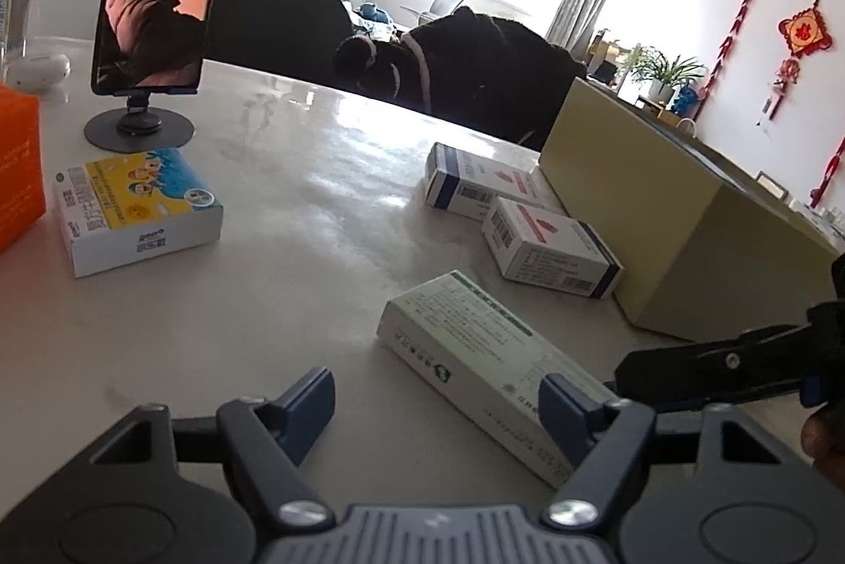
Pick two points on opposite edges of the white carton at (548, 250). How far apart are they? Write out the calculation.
Real size ≈ 9.9 cm
Edge pixels: (483, 231), (621, 272)
Apparent size = √((621 - 483)² + (272 - 231)²) = 144 px
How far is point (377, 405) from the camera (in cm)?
17.2
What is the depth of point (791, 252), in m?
0.26
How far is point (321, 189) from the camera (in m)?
0.29
